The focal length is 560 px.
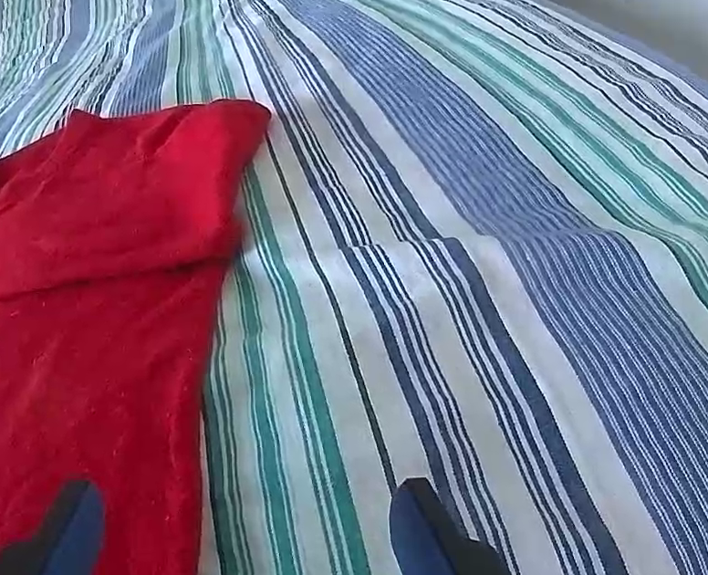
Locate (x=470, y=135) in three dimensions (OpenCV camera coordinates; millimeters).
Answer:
(68, -85, 306)

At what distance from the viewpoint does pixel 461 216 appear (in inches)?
10.19

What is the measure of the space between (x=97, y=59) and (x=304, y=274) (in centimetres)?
64.1

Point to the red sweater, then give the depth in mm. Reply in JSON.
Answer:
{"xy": [18, 410], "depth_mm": 202}

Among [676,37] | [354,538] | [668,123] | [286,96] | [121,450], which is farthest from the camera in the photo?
[676,37]

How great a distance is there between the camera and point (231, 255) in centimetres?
26.4

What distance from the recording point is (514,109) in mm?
320

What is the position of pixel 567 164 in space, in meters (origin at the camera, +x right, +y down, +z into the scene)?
(0.114, -0.065, 0.276)

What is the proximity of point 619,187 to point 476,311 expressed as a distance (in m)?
0.12

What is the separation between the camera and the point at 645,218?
23.8 centimetres

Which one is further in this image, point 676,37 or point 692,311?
point 676,37

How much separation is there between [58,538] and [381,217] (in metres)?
0.21

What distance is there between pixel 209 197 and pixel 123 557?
0.19 m

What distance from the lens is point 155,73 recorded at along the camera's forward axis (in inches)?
20.15

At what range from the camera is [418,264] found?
0.778ft

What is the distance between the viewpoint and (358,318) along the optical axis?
0.725 feet

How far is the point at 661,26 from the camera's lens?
1100 mm

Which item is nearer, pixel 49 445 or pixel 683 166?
pixel 49 445
